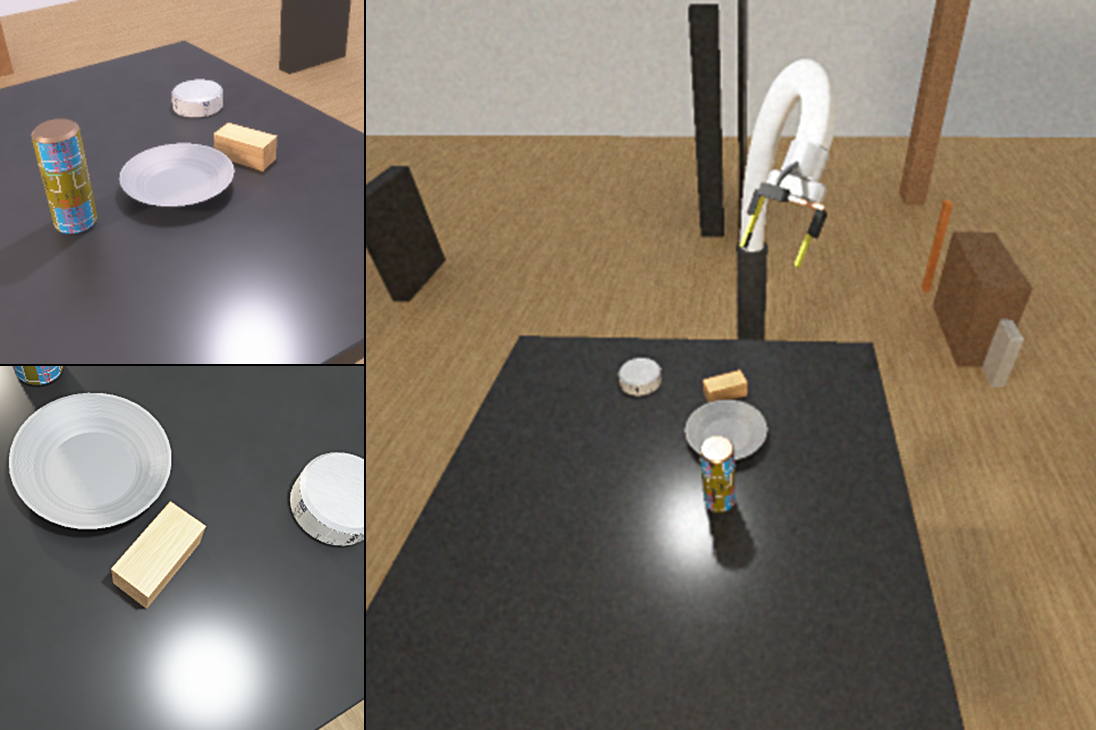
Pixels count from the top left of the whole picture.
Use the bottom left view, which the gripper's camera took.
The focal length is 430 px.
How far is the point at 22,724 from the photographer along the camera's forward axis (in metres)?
0.328

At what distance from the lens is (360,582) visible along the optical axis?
15.97 inches

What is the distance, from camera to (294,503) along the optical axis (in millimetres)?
415

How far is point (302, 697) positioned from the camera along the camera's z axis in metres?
0.360

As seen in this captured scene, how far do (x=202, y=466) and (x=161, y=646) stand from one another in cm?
18.5

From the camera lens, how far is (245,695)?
35.5 cm

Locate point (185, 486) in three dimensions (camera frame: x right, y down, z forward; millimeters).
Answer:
(3, -60, 426)

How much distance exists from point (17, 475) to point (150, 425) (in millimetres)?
136

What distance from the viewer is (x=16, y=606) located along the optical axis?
36.3cm

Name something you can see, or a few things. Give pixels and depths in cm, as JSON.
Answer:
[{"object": "plate", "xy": [90, 460], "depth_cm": 42.2}, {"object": "can", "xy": [340, 499], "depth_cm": 39.6}, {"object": "block", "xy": [158, 554], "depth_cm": 35.6}]

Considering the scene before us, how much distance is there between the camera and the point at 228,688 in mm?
356

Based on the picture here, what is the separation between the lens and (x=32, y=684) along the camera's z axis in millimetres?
340

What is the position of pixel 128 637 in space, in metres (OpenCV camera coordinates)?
(-0.045, 0.076, 0.363)
